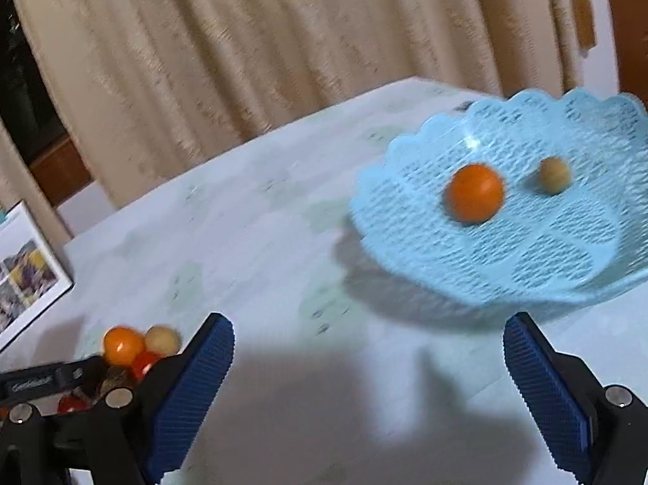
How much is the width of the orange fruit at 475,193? 39 mm
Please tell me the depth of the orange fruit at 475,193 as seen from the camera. 240 mm
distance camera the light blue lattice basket 200 mm
